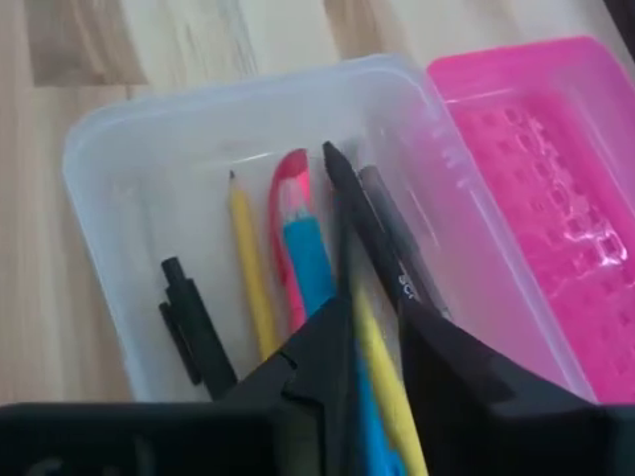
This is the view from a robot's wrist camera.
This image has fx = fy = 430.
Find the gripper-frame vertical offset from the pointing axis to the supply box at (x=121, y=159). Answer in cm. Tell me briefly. Move the gripper 3.1 centimetres up.
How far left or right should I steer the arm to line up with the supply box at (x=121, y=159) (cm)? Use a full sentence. The horizontal offset in the image from the tool tip to the supply box at (x=121, y=159) is 8.2 centimetres left.
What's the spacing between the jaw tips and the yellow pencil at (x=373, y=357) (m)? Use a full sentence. Distance from the claw tips to the yellow pencil at (x=373, y=357) is estimated at 0.046 metres.
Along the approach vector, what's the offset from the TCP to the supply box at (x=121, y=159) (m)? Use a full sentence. Along the gripper's pointing direction, the supply box at (x=121, y=159) lies ahead of the fingertips by 0.048 metres.
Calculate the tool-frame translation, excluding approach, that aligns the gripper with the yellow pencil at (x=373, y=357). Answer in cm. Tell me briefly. Go 0.4 centimetres right and 3.5 centimetres down.
